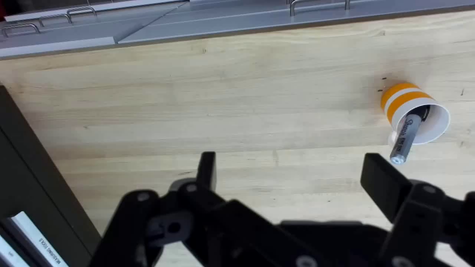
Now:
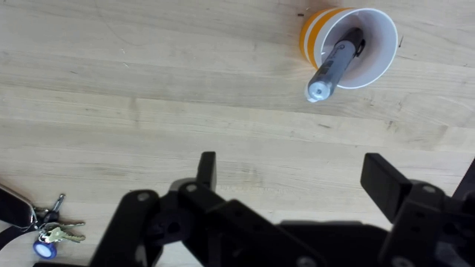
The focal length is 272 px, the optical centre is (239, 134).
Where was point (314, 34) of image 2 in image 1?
[391, 112]
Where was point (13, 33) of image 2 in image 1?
[211, 129]
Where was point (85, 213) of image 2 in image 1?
hidden
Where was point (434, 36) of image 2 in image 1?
out of view
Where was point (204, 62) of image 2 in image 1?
[317, 126]
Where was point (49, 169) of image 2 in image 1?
[228, 191]
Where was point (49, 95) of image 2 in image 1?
[228, 155]
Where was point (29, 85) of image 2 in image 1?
[218, 151]
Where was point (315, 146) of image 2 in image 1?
hidden
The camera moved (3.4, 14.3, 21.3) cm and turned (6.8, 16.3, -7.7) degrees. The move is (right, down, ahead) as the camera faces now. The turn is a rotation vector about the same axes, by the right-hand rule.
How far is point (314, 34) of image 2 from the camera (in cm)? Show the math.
Match in image 1: (391, 112)
Lens distortion: small
With the camera's turn undone = (391, 112) rotated by (-6.8, -16.3, 7.7) degrees = (301, 159)
Disparity in y = 159 - 34 = 125 px
Pixels from centre = 159 - 134 = 25 px
Depth = (focal length * move down - pixels from centre * move ahead) / disparity = (272 * 14.3 - 25 * 21.3) / 125 = (3889.6 - 532.5) / 125 = 3357.1 / 125 = 26.9 cm
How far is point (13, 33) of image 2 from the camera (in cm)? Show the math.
Match in image 1: (211, 129)
Lens distortion: small
With the camera's turn undone = (211, 129) rotated by (-6.8, -16.3, 7.7) degrees = (127, 153)
Disparity in y = 153 - 33 = 120 px
Pixels from centre = 153 - 134 = 19 px
Depth = (focal length * move down - pixels from centre * move ahead) / disparity = (272 * 14.3 - 19 * 21.3) / 120 = (3889.6 - 404.7) / 120 = 3484.9 / 120 = 29.0 cm
